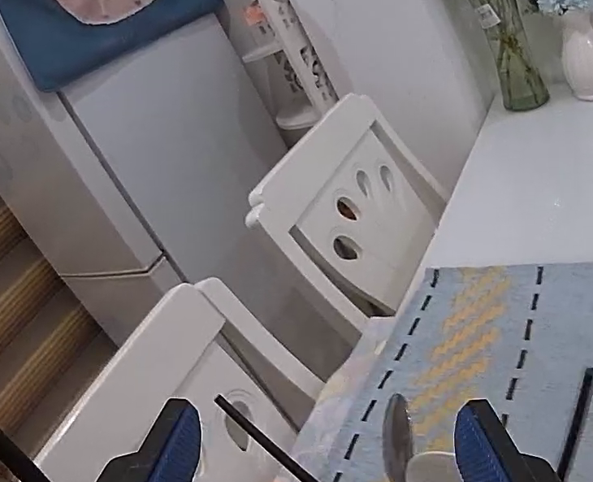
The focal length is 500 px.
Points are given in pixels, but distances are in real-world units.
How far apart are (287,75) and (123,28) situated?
0.41 metres

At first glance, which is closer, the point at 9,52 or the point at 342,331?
the point at 342,331

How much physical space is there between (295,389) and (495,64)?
0.71 m

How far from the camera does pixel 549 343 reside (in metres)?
0.42

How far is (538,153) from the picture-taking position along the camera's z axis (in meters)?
0.71

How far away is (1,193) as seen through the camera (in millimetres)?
1163

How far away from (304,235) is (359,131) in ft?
0.80

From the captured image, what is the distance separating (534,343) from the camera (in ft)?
1.39

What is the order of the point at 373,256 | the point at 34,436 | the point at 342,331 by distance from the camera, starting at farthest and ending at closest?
the point at 34,436 → the point at 373,256 → the point at 342,331

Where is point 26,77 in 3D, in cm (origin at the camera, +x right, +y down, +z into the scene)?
(-50.2, -31.2, 80.2)

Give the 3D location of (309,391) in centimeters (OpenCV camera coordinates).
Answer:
(1.3, 16.3, 52.8)

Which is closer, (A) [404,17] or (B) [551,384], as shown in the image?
(B) [551,384]

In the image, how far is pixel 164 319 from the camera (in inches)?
18.07

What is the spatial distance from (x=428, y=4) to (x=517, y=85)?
0.753 ft

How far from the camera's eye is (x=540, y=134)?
2.496 feet

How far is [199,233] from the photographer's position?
108.9cm

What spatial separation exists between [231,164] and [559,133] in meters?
0.72

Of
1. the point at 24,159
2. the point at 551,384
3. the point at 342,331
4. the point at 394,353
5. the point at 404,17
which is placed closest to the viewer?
the point at 551,384

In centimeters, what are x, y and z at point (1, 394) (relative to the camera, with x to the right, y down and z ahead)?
(-87.6, 43.0, 124.0)

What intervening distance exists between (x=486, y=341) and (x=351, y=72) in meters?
0.63

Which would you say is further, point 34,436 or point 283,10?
point 34,436

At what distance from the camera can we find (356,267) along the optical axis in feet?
2.24

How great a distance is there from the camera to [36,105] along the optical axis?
0.83 meters
